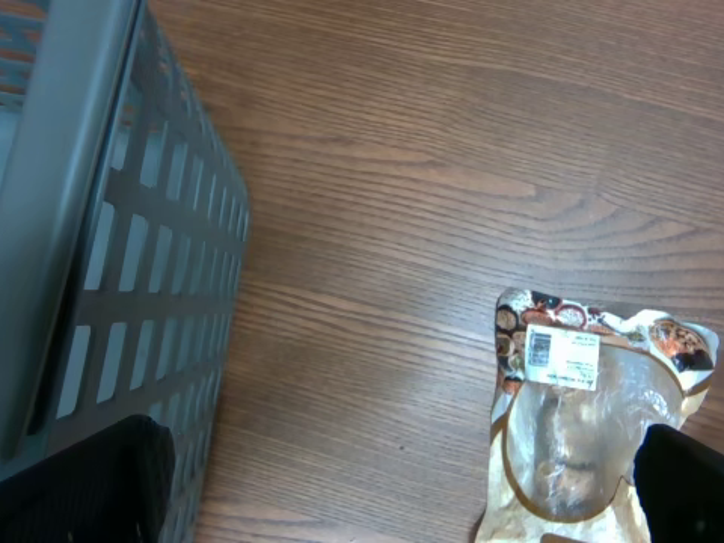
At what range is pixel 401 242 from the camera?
14.82 inches

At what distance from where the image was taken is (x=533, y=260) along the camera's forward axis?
36.9 centimetres

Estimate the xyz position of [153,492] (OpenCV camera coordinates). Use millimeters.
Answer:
(-40, 43, 98)

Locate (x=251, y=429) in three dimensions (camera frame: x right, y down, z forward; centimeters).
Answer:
(-8.2, 11.8, 37.2)

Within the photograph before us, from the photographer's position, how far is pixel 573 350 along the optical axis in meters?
0.32

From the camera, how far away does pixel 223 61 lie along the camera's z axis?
0.40 meters

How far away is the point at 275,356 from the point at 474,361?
15.0 centimetres

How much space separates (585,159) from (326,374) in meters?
0.26

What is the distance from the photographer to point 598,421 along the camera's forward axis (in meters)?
0.32

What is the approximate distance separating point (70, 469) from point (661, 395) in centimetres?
33.5

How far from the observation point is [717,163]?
0.37m

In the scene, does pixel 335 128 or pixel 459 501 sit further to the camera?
pixel 335 128

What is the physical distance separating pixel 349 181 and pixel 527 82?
163mm

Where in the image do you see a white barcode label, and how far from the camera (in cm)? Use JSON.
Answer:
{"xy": [561, 352], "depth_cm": 32.7}

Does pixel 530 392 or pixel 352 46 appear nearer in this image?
pixel 530 392

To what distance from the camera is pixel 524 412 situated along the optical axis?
345 mm

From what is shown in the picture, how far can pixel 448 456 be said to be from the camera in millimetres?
361
